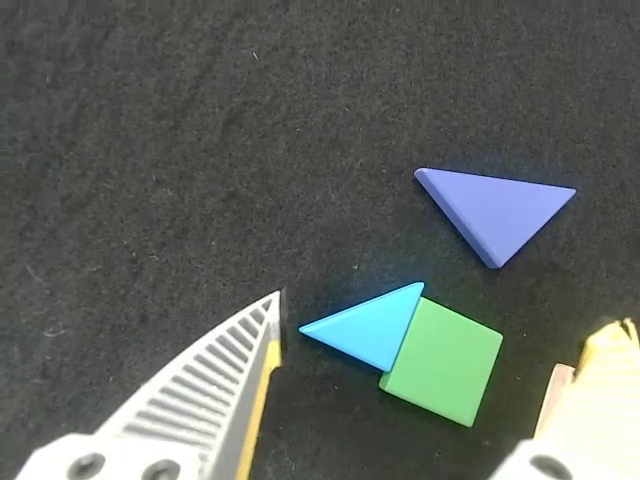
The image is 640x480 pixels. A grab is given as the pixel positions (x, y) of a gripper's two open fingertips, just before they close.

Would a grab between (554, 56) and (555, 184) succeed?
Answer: No

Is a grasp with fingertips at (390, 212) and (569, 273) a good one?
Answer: No

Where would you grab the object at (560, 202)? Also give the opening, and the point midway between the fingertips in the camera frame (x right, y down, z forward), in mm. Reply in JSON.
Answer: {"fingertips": [[487, 294], [494, 156]], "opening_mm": 53, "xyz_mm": [69, -4, 174]}

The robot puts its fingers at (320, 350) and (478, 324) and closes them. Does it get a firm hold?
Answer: No

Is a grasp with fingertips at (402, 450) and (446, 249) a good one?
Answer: Yes

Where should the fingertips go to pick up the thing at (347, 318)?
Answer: [[359, 413], [442, 265]]

